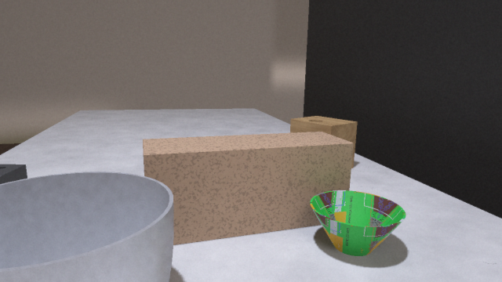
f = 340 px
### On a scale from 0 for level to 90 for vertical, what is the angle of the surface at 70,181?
90°

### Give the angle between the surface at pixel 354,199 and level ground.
60°

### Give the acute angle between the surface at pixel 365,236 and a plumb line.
31°

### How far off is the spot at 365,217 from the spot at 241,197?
0.125 m

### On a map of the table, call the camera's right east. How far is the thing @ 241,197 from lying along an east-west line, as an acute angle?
18°

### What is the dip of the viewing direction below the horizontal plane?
12°

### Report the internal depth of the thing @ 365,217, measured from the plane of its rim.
0.037 m

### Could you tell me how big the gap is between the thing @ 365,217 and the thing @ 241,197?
0.006 m

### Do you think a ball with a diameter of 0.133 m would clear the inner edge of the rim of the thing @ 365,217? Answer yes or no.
No

